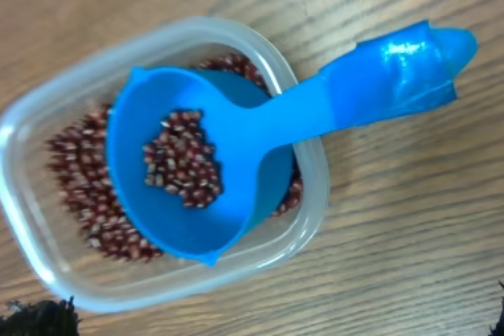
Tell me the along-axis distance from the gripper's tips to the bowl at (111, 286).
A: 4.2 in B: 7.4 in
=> A
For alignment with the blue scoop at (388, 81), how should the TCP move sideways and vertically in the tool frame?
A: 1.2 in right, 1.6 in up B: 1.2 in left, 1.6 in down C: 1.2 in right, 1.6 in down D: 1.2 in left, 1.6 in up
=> A
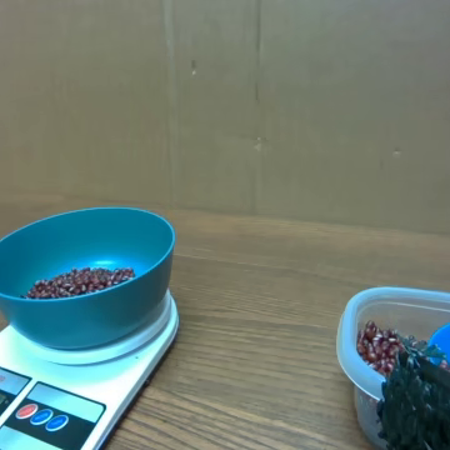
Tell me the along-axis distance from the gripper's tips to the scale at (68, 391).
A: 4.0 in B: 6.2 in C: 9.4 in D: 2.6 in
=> B
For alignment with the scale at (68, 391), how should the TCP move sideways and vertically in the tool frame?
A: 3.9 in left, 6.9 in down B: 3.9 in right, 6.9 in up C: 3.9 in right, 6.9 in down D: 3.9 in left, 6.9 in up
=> A
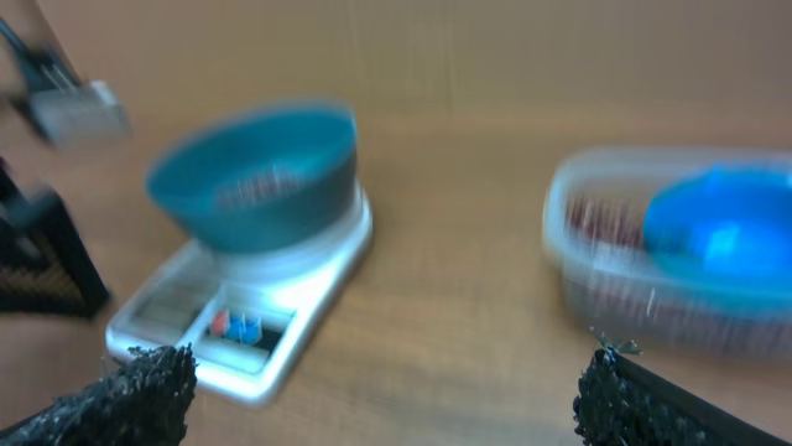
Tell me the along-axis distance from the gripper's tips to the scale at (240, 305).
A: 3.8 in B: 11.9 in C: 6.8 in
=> C
